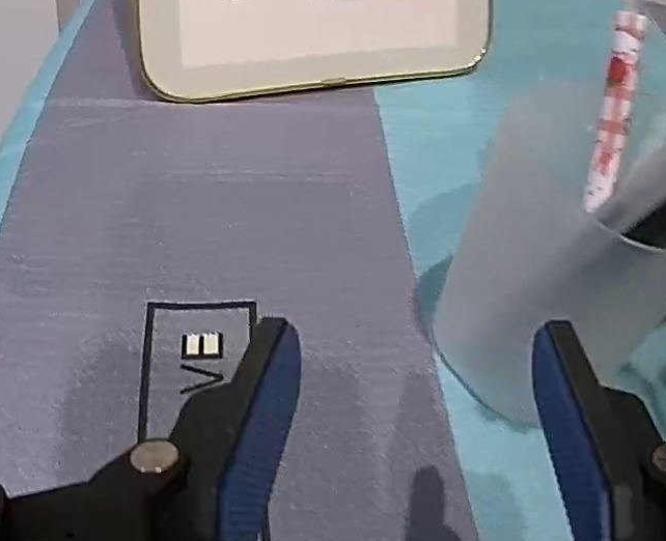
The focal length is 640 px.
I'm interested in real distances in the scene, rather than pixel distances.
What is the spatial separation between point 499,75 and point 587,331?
22.7 cm

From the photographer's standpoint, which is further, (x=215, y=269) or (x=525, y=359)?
(x=215, y=269)

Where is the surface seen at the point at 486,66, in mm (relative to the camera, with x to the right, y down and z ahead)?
(89, -119, 353)

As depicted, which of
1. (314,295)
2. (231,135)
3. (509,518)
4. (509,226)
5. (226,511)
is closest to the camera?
(226,511)

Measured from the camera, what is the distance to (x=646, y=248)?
13.6cm

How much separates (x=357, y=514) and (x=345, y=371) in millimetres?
52

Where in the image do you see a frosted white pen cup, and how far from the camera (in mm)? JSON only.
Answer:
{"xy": [542, 267], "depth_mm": 160}

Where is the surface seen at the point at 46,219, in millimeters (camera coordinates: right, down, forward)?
(-117, -17, 240)

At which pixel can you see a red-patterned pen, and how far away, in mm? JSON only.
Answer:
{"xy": [614, 102], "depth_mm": 176}

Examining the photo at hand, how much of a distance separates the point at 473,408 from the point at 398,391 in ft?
0.086

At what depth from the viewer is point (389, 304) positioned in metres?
0.237

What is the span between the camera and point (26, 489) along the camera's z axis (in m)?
0.172

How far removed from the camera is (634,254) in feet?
0.454

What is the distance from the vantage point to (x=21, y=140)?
26.6 centimetres

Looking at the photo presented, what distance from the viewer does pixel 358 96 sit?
0.317 metres

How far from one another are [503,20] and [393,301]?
0.254 meters

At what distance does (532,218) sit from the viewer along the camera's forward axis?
15.5 centimetres

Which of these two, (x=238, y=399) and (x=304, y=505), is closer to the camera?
(x=238, y=399)

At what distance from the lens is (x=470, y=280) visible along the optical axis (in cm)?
19.2
